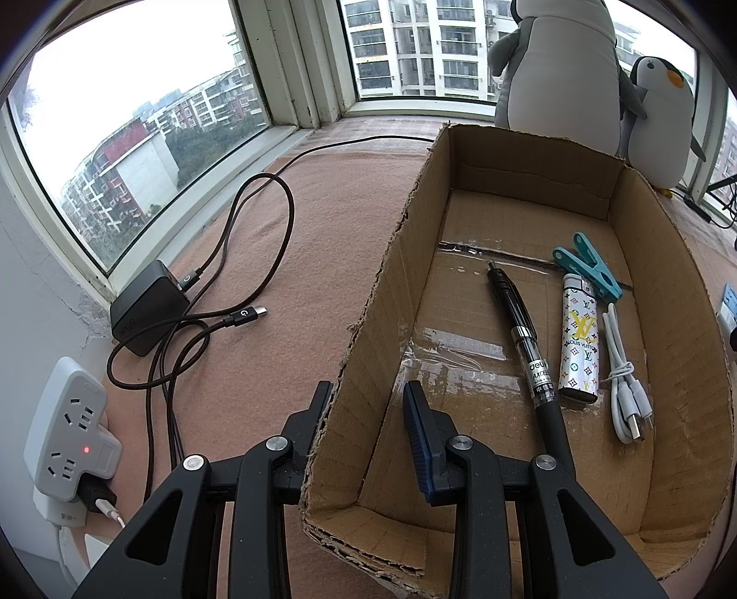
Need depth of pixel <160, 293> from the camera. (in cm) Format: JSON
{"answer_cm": 16.9}
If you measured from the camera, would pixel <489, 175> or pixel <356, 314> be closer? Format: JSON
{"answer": "pixel <356, 314>"}
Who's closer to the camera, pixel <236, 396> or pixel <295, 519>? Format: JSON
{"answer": "pixel <295, 519>"}
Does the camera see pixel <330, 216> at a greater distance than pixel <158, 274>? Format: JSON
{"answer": true}
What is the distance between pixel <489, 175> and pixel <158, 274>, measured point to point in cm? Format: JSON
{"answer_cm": 27.5}
